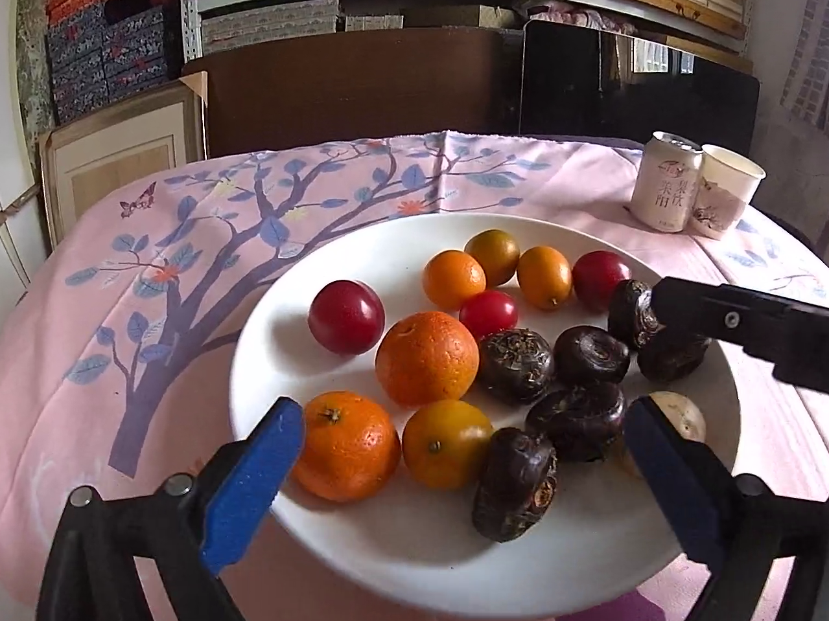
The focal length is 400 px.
Taking the smaller orange located at [453, 276] as the reference, is the white oval plate located at [409, 544] closer or farther from the camera's point of view?
closer
Does the paper cup have to move farther from or closer to the camera to get to the white oval plate located at [409, 544]?
closer
Would the robot find the smaller orange located at [453, 276] narrow enough for its fingers, which open to 2 centimetres?
no
On the image's horizontal axis, does the white oval plate located at [409, 544] fall left or right of the paper cup?
left
In image coordinates, must the paper cup move up or down to reach the smaller orange located at [453, 276]?
down
Is the smaller orange located at [453, 276] positioned on the right or on the left of the paper cup, as seen in the image?
left
Is the smaller orange located at [453, 276] down or up from the white oval plate located at [409, 544], going by the image?
up
